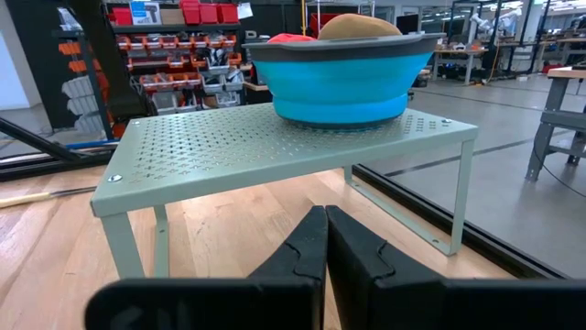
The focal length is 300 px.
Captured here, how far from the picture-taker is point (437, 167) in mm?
2770

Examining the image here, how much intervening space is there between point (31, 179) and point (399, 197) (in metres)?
0.731

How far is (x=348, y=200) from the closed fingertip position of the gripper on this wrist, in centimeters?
36.8

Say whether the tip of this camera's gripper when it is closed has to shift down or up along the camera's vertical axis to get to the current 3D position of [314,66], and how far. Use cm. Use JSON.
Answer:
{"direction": "up", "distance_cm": 9.8}

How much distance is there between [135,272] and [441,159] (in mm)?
3173

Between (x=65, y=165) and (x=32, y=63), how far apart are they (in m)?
3.721

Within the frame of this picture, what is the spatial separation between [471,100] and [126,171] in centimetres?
596.4

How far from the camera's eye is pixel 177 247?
0.382m

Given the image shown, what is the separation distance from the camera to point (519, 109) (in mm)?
4469

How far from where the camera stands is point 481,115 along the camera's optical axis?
14.026ft

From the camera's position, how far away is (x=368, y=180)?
0.524 meters

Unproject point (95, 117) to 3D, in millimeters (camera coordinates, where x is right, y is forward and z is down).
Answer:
(-1834, 2700, -465)

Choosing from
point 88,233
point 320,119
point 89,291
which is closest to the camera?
point 320,119

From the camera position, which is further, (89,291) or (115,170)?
(89,291)

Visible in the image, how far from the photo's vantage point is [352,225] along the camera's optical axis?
0.087 m

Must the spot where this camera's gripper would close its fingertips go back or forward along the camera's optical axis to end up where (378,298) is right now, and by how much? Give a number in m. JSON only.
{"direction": "back", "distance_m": 0.054}

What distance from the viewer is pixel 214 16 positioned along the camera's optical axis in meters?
2.351

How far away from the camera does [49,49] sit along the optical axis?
10.598ft

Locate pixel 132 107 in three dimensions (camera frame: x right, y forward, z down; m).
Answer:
(-0.354, 0.640, -0.132)

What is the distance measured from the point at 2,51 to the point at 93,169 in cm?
508.8

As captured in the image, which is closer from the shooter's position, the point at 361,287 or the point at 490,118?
the point at 361,287

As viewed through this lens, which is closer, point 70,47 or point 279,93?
point 279,93

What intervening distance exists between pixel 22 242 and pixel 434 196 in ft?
7.800

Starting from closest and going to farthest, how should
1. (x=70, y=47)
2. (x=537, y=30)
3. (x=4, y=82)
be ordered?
(x=70, y=47) < (x=4, y=82) < (x=537, y=30)

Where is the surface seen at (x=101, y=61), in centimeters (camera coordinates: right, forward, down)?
(-37.3, 56.4, -20.5)

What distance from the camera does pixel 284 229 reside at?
0.405 metres

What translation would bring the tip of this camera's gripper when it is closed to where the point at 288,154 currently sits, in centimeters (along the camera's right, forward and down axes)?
(-1.5, 12.5, -2.9)
